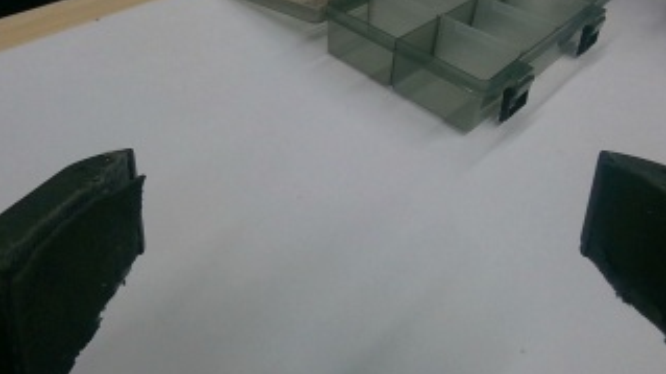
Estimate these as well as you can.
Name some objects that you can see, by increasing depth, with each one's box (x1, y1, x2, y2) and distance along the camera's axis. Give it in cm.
small black object: [499, 75, 534, 121], 27.9 cm
small black object: [576, 15, 605, 56], 33.9 cm

